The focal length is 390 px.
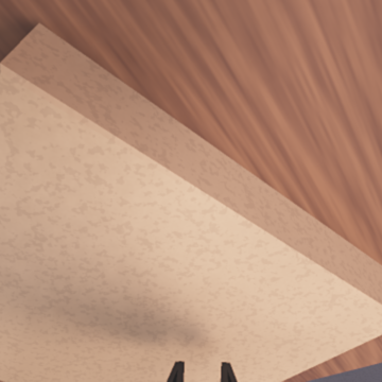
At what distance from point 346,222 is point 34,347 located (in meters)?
0.099

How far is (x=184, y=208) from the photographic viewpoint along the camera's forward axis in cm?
8.1

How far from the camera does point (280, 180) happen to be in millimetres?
102

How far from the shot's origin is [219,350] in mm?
119

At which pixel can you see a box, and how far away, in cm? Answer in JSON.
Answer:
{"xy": [116, 246], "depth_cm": 8.9}

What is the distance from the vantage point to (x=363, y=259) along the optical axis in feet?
0.376

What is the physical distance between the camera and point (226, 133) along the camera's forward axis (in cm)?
9.3

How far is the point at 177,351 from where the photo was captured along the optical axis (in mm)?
120

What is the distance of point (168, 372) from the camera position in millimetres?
129

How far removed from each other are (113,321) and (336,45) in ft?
0.291

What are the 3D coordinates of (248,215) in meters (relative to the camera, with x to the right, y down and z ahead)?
(0.012, 0.005, 0.085)

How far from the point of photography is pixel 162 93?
0.087 m

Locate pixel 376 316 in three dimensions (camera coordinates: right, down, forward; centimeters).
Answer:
(5.1, 3.5, 10.5)
